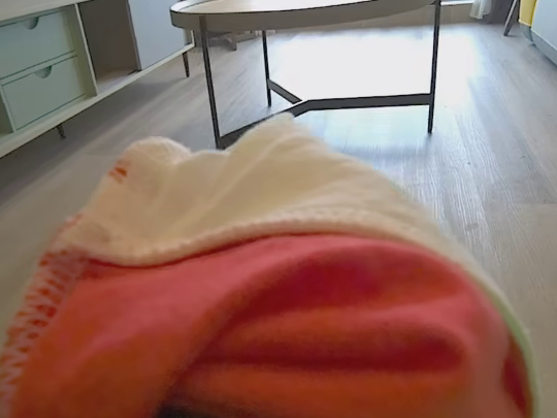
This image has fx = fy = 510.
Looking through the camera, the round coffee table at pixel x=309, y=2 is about 131 centimetres away.
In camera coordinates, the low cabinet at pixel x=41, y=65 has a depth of 156 centimetres.
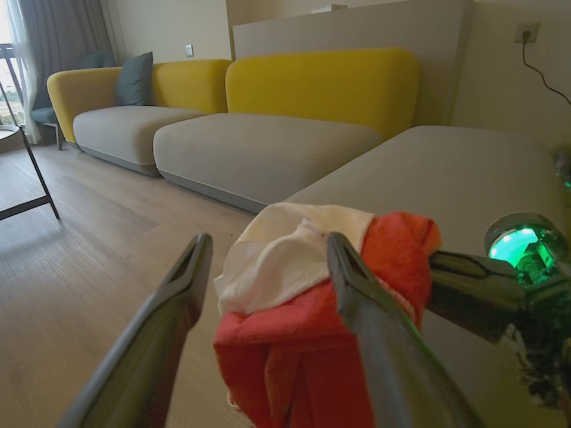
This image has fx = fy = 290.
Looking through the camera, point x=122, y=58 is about 296 centimetres away.
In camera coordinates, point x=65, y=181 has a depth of 181 centimetres.
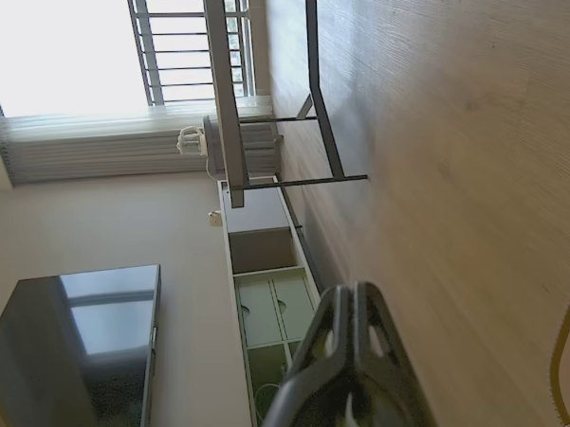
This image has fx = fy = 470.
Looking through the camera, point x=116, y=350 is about 209 centimetres away.
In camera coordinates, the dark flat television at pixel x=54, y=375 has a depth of 199 centimetres.
